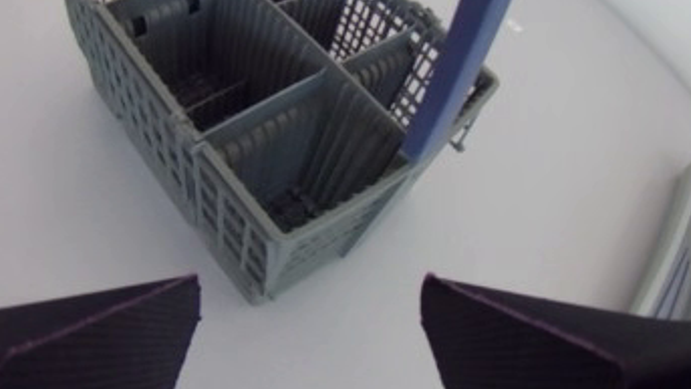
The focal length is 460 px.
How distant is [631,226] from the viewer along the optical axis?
1.236ft

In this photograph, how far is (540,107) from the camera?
1.364ft

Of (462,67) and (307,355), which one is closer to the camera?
(462,67)

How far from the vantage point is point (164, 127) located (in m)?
0.200

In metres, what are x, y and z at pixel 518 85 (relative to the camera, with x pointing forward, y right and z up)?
(0.422, 0.172, 0.105)

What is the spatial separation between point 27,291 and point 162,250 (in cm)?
9.1

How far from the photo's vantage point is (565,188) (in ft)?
1.225

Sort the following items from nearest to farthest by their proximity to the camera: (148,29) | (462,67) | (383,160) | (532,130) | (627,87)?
(462,67)
(383,160)
(148,29)
(532,130)
(627,87)

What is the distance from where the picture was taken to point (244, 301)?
0.857 ft

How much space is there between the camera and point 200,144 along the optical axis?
0.598ft

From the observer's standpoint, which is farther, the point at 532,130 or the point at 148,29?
the point at 532,130

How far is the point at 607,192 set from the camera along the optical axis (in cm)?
38.8

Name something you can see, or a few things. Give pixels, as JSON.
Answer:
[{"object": "basket", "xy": [277, 93]}]

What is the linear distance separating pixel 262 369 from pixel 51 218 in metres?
0.162

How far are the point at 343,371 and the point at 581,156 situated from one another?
0.304 meters

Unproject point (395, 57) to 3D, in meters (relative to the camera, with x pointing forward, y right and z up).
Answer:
(0.251, 0.029, 0.077)

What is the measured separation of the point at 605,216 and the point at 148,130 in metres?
0.378

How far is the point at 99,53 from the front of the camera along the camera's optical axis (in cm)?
23.2
